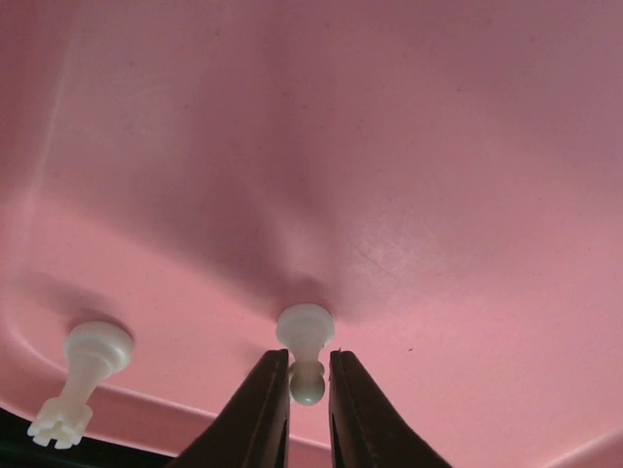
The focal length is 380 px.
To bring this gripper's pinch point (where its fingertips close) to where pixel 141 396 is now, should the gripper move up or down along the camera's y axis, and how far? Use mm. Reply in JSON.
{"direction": "down", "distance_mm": 18}

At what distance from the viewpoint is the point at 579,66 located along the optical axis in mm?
69

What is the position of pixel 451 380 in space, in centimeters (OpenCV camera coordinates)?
(4.7, 4.7, 12.3)

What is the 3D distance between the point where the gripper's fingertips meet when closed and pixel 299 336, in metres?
0.010

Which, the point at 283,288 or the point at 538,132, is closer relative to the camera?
the point at 538,132

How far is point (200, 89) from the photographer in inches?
2.76

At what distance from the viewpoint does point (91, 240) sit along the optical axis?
0.290 feet

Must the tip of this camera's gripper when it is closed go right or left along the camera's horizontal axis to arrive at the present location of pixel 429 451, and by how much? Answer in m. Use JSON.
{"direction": "right", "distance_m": 0.016}

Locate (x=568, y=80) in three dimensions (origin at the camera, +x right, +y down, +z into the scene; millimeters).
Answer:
(49, -29, 71)

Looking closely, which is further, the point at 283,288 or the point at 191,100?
the point at 283,288

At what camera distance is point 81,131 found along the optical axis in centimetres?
7.4

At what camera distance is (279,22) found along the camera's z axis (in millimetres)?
64

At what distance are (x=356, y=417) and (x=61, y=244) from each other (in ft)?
0.251

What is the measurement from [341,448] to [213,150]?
6.7 cm

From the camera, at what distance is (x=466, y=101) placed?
0.238 feet

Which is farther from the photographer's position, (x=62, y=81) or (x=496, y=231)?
(x=496, y=231)

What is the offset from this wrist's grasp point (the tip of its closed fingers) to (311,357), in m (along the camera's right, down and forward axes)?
(0.000, -0.004, 0.000)

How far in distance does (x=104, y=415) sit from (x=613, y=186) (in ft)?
0.493

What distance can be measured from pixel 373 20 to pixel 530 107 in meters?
0.035

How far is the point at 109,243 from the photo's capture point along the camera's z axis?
3.50 inches

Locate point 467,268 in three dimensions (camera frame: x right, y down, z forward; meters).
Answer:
(0.041, 0.008, 0.096)

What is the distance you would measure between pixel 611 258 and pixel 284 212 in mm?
84

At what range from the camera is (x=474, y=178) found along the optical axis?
8.2cm

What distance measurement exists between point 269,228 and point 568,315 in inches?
3.49

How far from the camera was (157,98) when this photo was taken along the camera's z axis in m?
0.071
